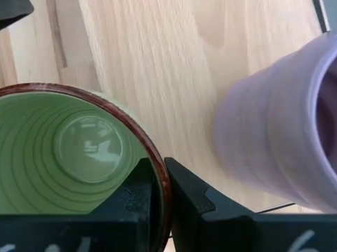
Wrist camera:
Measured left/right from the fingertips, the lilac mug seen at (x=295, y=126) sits 54 millimetres to the right.
